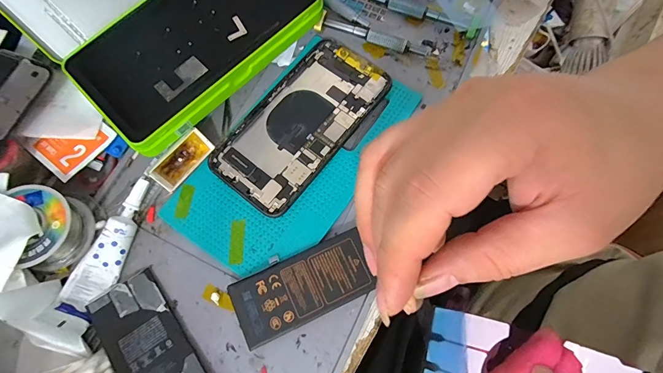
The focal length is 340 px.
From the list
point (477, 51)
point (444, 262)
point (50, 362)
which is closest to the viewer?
point (444, 262)

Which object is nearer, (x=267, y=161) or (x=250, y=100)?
(x=267, y=161)

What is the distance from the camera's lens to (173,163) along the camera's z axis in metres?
0.260

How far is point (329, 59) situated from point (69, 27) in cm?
20.7

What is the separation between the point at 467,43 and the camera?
29.7 cm

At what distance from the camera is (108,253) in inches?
9.42

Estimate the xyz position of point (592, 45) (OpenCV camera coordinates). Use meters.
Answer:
(0.274, -0.149, 0.357)

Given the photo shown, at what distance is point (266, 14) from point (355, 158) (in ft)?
0.458

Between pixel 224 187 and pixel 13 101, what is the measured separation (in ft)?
0.537

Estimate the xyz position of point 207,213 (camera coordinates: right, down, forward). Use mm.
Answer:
(-93, 20, 254)

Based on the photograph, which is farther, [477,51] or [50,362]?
[477,51]

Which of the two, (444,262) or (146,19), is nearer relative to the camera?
(444,262)

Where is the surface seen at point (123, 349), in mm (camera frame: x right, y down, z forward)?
(-133, 105, 218)

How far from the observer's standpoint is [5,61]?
0.257 meters

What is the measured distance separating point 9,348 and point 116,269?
0.074m

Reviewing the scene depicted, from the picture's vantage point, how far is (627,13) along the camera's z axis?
0.502 metres

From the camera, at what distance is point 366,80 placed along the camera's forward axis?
10.91 inches

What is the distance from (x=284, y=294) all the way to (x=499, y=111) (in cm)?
17.9

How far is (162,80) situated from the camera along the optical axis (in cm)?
26.3

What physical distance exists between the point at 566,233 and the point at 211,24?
0.281 meters

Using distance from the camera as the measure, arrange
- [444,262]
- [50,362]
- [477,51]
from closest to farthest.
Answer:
[444,262] < [50,362] < [477,51]

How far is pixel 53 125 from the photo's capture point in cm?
25.7

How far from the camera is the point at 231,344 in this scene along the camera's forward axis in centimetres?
23.0
